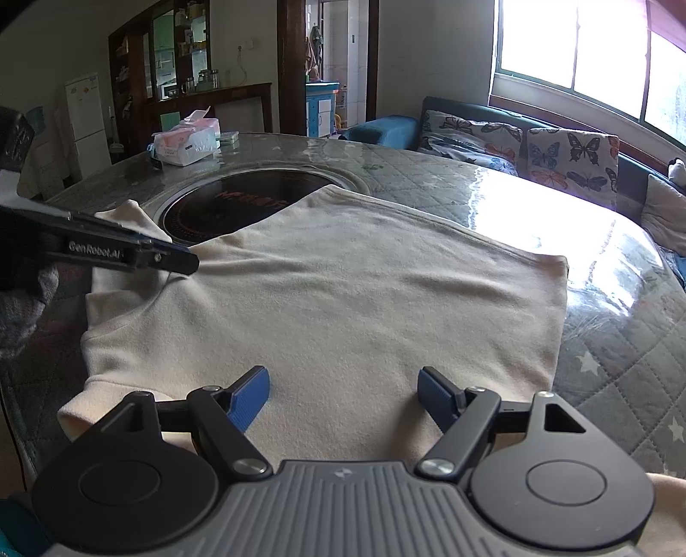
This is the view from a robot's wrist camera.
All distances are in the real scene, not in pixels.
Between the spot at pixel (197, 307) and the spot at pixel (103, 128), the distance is 176 in.
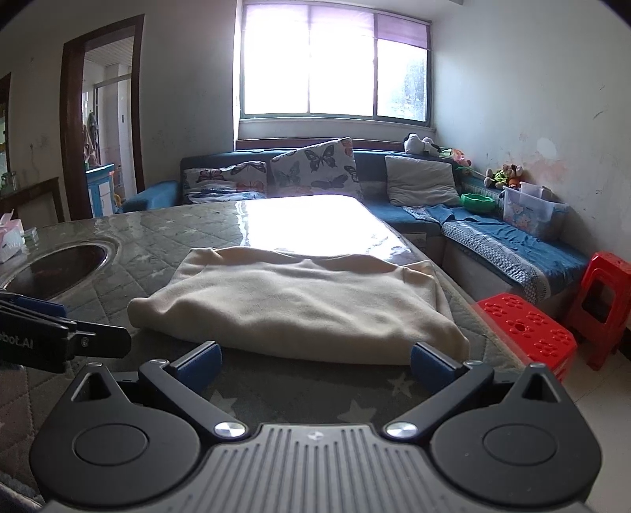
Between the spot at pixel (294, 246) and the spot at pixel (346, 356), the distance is 9 in.
